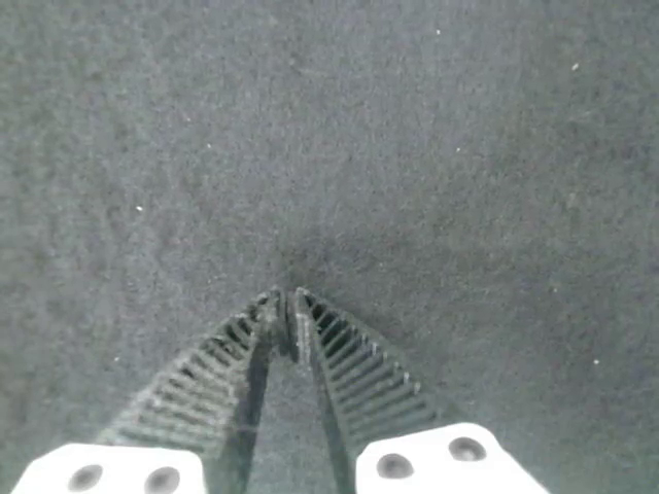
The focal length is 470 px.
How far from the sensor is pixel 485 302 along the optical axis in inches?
5.18

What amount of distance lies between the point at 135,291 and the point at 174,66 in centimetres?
6.1

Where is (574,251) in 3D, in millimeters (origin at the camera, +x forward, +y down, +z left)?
(129, 3, -69)

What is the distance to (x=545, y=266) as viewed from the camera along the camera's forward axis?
0.426 feet

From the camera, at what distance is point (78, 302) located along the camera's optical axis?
0.130 m

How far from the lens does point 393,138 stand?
4.87 inches

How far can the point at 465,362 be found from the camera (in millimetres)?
135

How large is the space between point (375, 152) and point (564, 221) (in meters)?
0.055

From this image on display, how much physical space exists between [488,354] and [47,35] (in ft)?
0.475

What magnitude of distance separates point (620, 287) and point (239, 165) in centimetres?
11.1

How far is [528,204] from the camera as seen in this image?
127 mm

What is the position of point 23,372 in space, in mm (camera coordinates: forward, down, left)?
(134, 38, 86)

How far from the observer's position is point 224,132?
0.402 feet

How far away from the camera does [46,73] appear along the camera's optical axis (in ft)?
0.392

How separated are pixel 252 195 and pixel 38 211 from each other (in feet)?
0.188

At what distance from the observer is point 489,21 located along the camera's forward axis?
0.391 ft

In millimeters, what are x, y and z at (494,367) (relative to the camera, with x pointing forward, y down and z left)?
(135, 37, -49)
